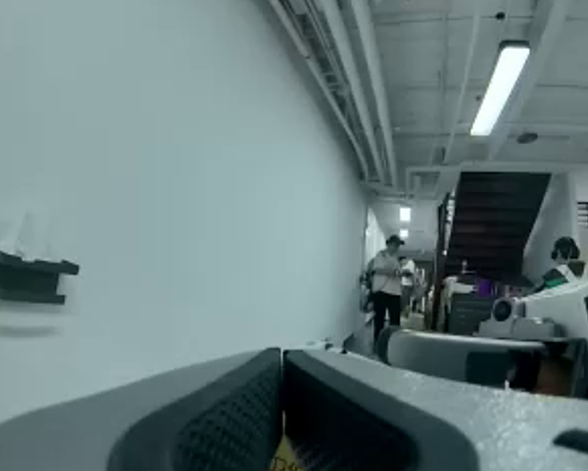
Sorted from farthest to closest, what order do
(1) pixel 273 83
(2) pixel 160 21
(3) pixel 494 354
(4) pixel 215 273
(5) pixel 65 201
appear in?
(1) pixel 273 83, (4) pixel 215 273, (2) pixel 160 21, (5) pixel 65 201, (3) pixel 494 354

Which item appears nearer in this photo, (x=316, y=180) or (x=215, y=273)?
(x=215, y=273)

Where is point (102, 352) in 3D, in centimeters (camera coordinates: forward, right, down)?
(72.1, -51.3, 33.0)

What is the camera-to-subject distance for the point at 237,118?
4.138ft

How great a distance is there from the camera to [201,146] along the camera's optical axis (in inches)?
41.66

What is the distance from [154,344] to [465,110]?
10.495 feet

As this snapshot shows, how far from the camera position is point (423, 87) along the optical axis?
249.0 centimetres

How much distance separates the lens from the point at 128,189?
77.3cm

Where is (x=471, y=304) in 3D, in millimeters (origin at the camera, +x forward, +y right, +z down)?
(3281, 2050, 819)

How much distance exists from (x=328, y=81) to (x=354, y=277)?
9.013 ft

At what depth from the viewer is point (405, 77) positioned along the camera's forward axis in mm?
2399

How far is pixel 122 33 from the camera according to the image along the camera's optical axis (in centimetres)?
66.2

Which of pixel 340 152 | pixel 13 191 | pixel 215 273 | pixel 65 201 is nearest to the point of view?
pixel 13 191

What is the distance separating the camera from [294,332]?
210.3cm

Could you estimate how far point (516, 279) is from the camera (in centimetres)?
402.2

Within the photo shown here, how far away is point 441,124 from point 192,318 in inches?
123.23

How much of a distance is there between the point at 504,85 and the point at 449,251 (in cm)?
313.5

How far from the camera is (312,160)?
2231 millimetres

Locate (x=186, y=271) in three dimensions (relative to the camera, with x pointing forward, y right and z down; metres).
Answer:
(1.044, -0.378, 0.134)

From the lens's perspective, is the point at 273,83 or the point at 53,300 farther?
the point at 273,83

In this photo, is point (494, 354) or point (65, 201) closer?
point (494, 354)

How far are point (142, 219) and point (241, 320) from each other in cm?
77.1

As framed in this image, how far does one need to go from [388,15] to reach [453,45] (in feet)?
1.910
